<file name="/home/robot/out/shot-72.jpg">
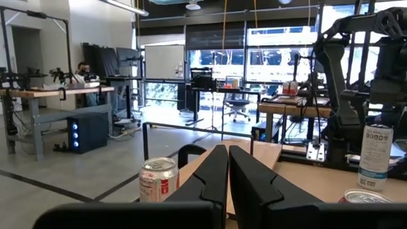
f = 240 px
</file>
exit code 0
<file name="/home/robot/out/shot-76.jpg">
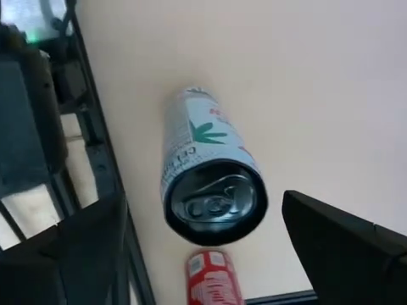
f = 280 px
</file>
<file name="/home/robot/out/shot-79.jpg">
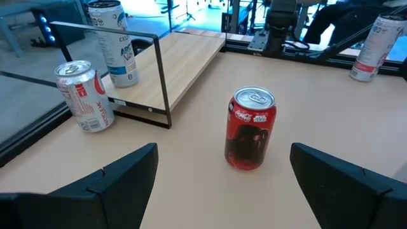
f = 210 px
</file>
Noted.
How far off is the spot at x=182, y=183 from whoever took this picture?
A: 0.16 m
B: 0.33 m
B: 0.33 m

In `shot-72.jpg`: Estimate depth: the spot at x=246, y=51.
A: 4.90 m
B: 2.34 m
A: 4.90 m

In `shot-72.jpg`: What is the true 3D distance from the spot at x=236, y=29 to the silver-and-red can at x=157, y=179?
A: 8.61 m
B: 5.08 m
B: 5.08 m

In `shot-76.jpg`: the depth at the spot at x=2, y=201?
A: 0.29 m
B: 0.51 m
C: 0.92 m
A: 0.29 m

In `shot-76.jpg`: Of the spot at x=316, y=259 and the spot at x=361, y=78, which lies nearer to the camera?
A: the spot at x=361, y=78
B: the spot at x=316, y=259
B: the spot at x=316, y=259

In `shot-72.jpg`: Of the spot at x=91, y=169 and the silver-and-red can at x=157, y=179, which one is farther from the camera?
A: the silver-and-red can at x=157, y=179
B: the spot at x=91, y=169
B: the spot at x=91, y=169

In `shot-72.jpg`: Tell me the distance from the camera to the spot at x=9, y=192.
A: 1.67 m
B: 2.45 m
B: 2.45 m

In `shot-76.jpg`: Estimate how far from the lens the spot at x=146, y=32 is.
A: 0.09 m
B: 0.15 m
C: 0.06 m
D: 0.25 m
D: 0.25 m

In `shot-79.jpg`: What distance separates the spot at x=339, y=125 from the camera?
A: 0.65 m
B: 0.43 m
B: 0.43 m

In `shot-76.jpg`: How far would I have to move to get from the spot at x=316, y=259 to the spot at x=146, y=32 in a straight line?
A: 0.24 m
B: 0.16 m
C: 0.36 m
A: 0.24 m

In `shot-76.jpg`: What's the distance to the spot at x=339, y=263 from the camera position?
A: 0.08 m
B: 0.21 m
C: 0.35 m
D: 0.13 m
A: 0.08 m

